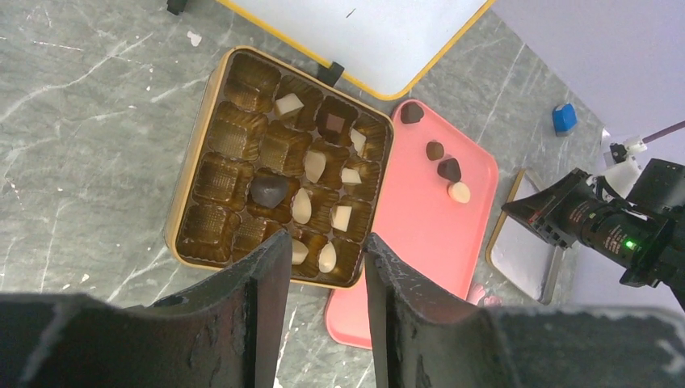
Query: Work out how far the spot at 514,272 is from the camera's viewpoint. In mm, please.
Result: 587
Query: what depth is the pink tray near 420,242 at
In mm, please.
Result: 465
Query: Checking: how far is the gold box near 194,174 from my camera right now, in mm?
Result: 264
